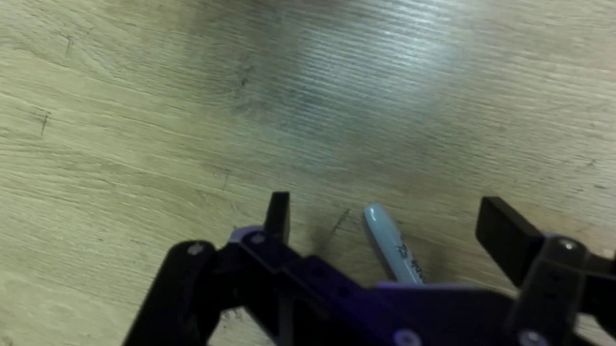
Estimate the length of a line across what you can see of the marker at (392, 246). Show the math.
True size ≈ 1.4 cm
Endpoints: (381, 252), (402, 241)
Size in the image = √((402 - 381)² + (252 - 241)²) = 24 px
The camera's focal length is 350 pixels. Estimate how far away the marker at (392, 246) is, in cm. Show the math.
Distance from the camera = focal length · true size / size in the image = 350 · 1.4 / 24 = 20.4 cm
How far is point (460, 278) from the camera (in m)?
0.228
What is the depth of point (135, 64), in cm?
25.7
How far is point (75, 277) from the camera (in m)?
0.267
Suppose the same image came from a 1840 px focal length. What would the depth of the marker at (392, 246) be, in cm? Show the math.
Distance from the camera = focal length · true size / size in the image = 1840 · 1.4 / 24 = 107.3 cm
